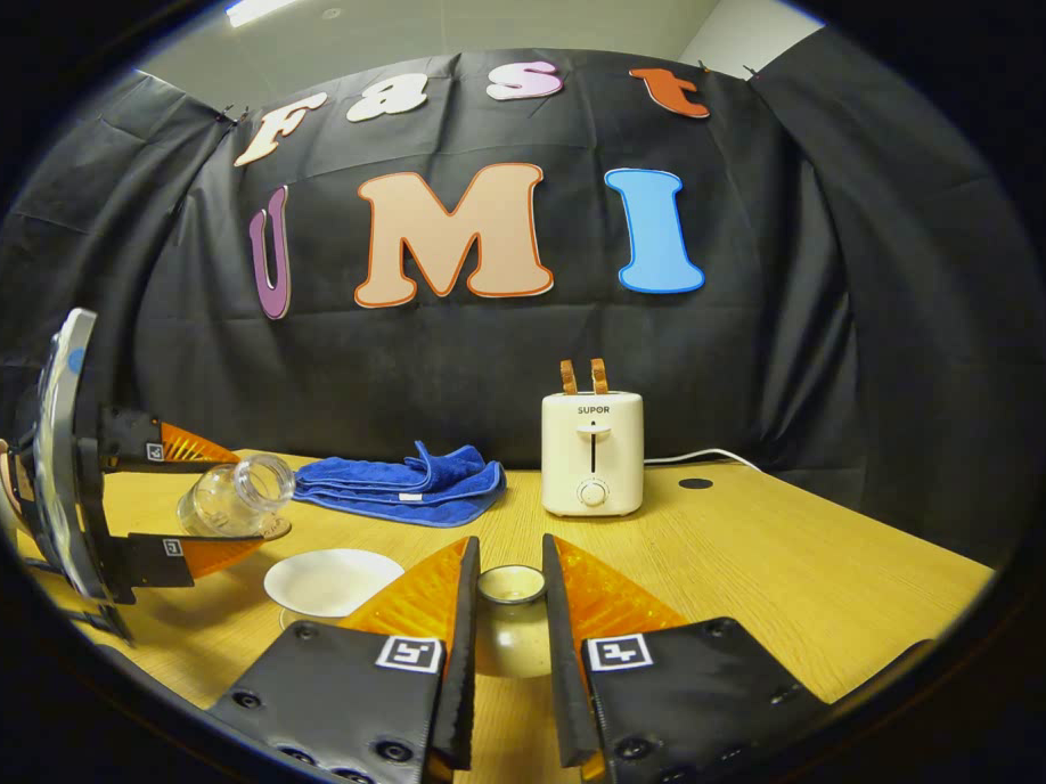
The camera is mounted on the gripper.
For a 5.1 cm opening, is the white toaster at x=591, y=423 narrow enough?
Nope

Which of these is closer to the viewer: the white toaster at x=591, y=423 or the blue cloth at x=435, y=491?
white toaster

